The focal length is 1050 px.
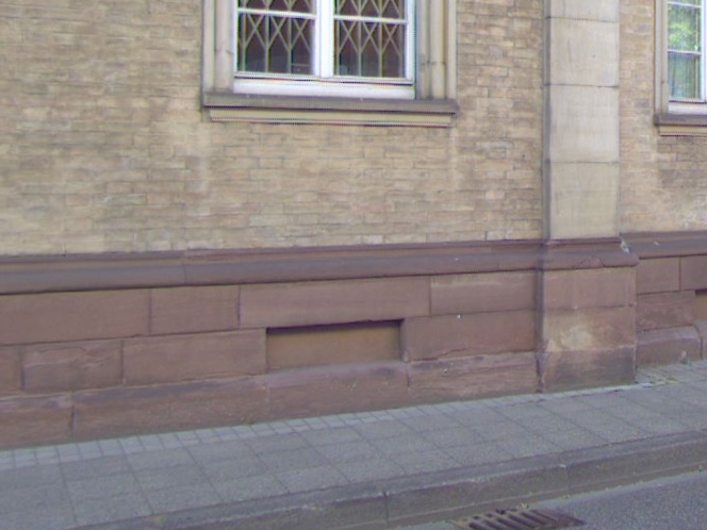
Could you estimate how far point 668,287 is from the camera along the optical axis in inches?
299

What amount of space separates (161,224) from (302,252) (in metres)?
0.80

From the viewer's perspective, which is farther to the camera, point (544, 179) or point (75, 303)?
point (544, 179)

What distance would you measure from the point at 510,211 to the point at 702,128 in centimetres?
202

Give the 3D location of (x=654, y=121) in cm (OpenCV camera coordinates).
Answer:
(223, -100, 752)

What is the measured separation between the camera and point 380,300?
652 centimetres

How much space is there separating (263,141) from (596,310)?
2.40 meters

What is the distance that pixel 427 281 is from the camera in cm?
659

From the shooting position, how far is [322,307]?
6.38 metres

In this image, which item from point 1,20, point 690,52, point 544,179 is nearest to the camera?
point 1,20

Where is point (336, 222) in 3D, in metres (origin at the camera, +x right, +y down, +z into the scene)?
(-0.09, -0.25, 6.44)

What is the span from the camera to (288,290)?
6313 mm

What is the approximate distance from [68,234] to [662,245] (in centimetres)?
408

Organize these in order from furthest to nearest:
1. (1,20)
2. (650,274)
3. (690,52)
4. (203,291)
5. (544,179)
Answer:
1. (690,52)
2. (650,274)
3. (544,179)
4. (203,291)
5. (1,20)

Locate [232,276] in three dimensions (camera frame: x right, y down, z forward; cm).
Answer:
(-66, 5, 623)

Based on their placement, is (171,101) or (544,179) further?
(544,179)

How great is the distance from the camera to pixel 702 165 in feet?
25.7

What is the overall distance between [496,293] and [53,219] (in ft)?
8.59

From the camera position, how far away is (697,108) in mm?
7724

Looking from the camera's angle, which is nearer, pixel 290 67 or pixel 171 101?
pixel 171 101

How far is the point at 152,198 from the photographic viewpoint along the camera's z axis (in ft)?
20.2

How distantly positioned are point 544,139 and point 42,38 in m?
3.04

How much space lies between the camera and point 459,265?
260 inches
